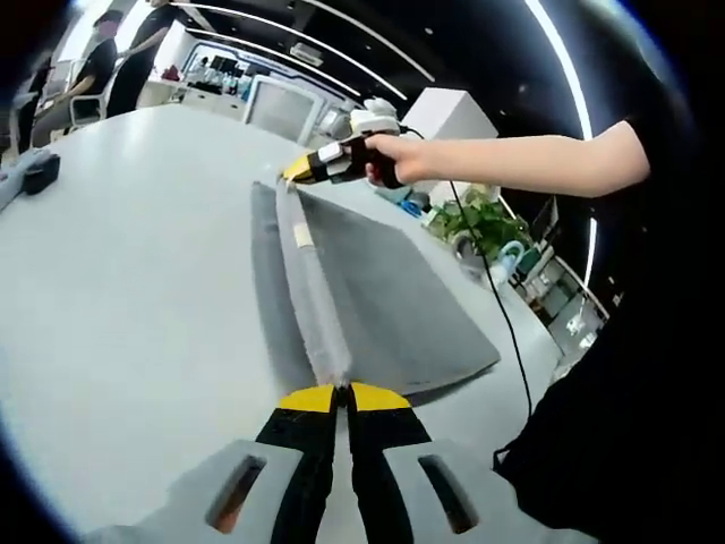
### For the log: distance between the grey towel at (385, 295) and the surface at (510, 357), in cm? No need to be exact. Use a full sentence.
The actual distance between the grey towel at (385, 295) and the surface at (510, 357) is close to 34 cm.

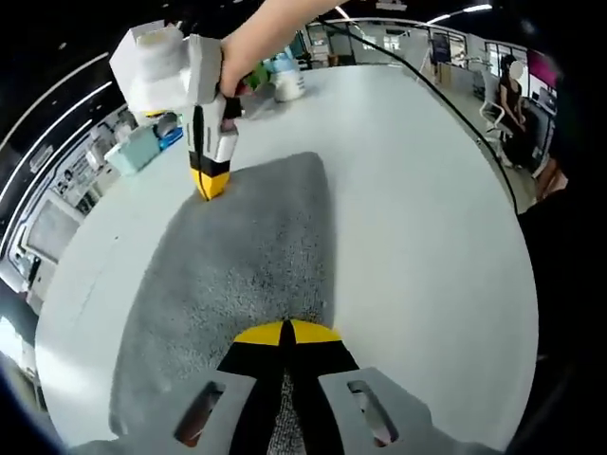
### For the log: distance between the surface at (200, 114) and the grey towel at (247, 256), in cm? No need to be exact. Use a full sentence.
The actual distance between the surface at (200, 114) and the grey towel at (247, 256) is close to 15 cm.

